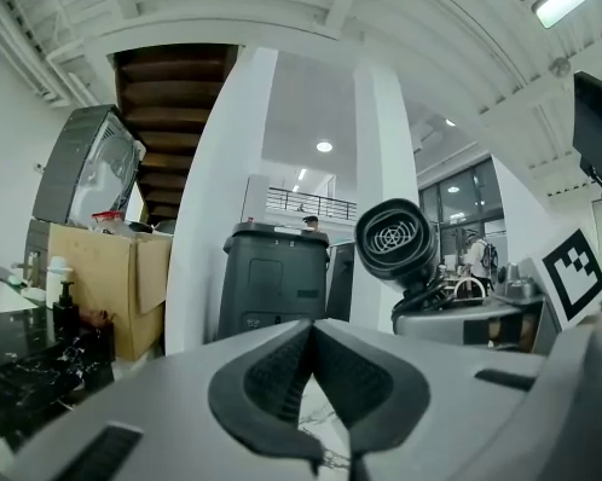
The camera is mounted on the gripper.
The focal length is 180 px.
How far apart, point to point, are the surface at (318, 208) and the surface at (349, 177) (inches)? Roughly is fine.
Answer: about 70 inches
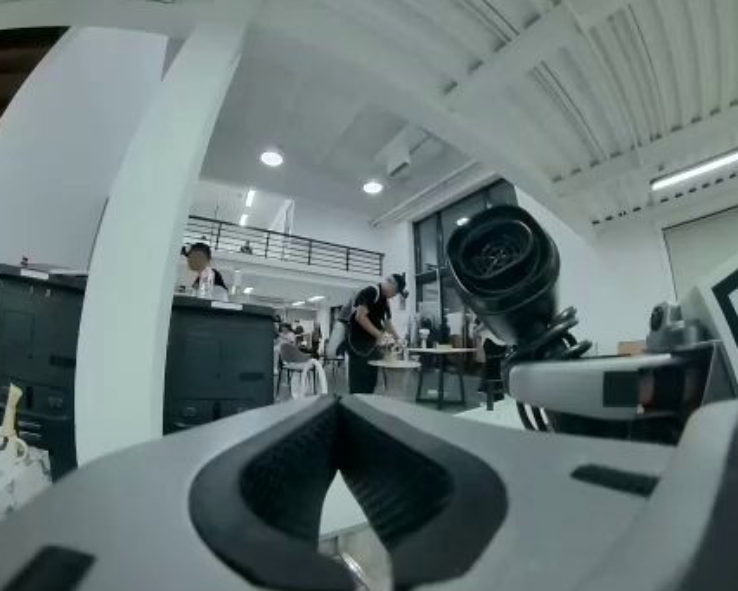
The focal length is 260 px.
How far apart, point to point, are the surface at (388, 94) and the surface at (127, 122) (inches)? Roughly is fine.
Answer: about 89 inches
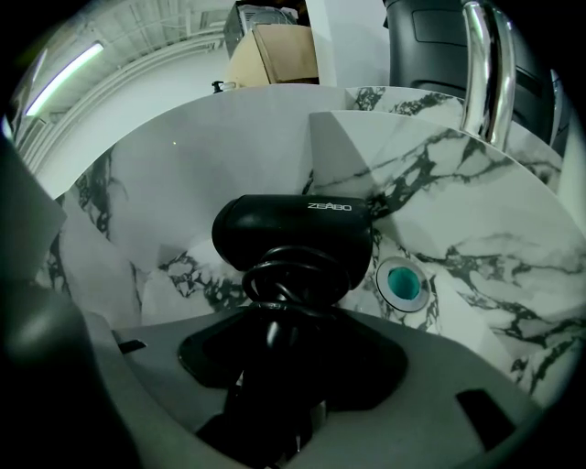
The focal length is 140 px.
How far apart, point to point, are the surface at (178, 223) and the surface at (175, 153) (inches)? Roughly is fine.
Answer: about 4 inches
